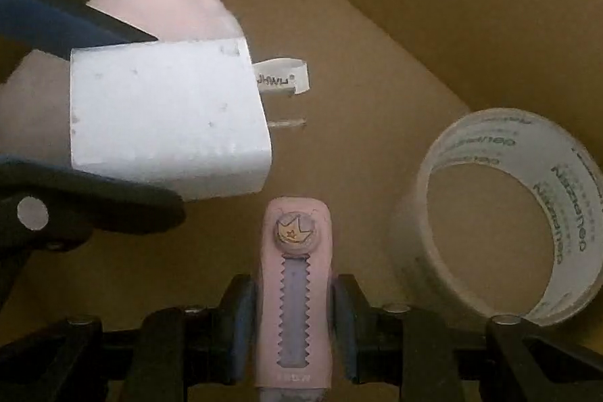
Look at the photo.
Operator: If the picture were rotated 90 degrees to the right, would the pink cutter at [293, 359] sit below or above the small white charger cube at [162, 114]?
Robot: Below
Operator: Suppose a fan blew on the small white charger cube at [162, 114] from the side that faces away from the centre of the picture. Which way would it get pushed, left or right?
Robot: Right
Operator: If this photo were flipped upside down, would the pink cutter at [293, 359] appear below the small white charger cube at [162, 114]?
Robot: No
